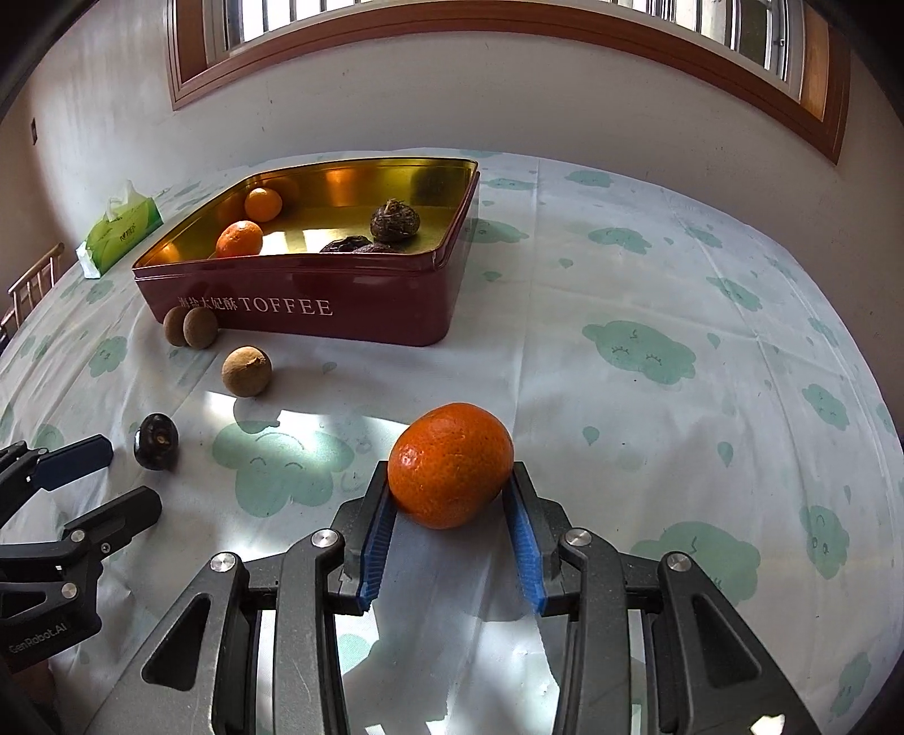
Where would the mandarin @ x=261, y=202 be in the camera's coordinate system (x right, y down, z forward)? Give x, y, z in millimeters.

[-182, -175, 268]

